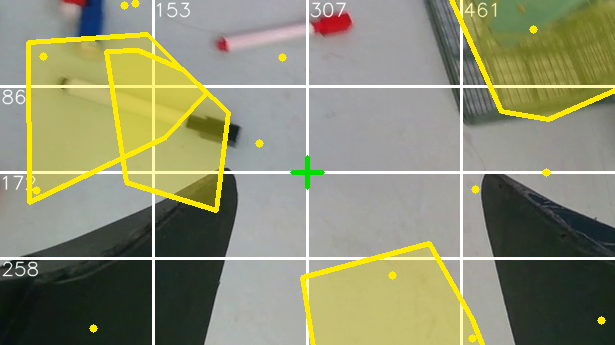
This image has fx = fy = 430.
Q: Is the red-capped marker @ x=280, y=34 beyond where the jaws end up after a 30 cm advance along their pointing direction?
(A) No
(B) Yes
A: A
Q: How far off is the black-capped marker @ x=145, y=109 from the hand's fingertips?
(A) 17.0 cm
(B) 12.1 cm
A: A
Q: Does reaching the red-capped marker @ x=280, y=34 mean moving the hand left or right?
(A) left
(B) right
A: A
